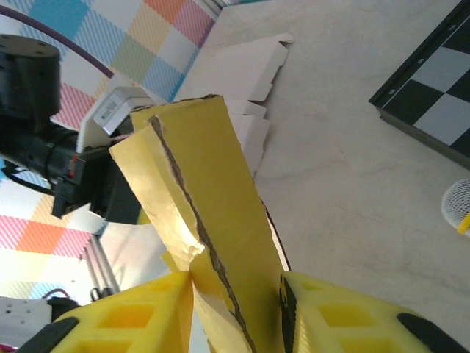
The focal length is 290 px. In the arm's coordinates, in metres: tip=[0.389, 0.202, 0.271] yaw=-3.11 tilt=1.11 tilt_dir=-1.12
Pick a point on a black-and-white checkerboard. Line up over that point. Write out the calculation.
Black-and-white checkerboard: pixel (427, 95)
Spot straight below the gripper: (236, 286)
Gap right in the picture ~ 0.075 m
Gap up in the picture ~ 0.194 m
Picture right, in the arm's axes = (cos(yaw), sin(yaw)) = (cos(-3.11), sin(-3.11)) = (-1.000, -0.032)
Picture up, in the arm's axes = (-sin(yaw), cos(yaw)) = (0.032, -1.000)
Move = gap right * picture right + gap up * picture up = 0.075 * (-1.000, -0.032) + 0.194 * (0.032, -1.000) = (-0.069, -0.196) m
Goal = tip + move = (0.389, 0.202) + (-0.069, -0.196) = (0.320, 0.006) m
Length of the move = sqrt((-0.069)**2 + (-0.196)**2) = 0.208 m
Lined up already (within 0.02 m)? 0.208 >= 0.02, so no
